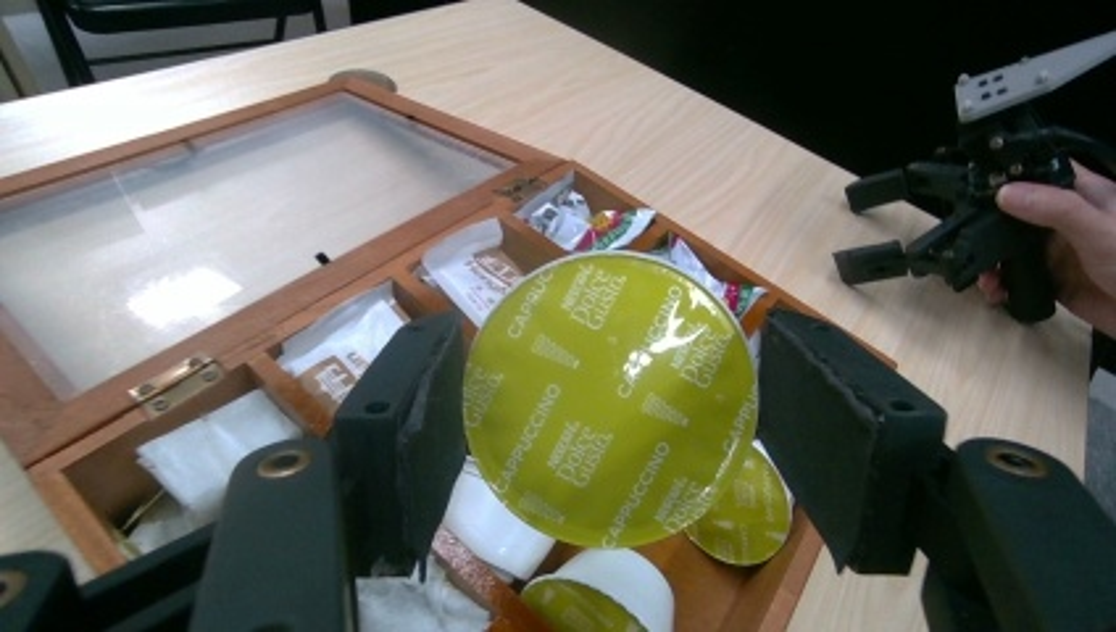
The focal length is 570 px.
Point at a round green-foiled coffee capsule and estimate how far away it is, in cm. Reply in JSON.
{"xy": [606, 396], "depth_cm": 9.5}
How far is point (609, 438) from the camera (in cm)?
9.5
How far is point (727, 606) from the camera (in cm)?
21.8
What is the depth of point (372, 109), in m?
0.373
